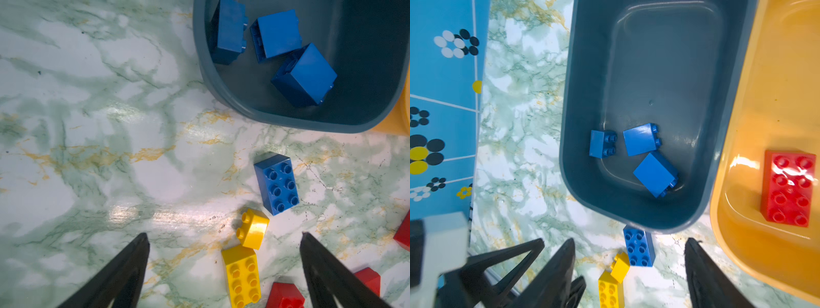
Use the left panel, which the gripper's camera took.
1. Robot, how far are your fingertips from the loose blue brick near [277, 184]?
9.5 centimeters.
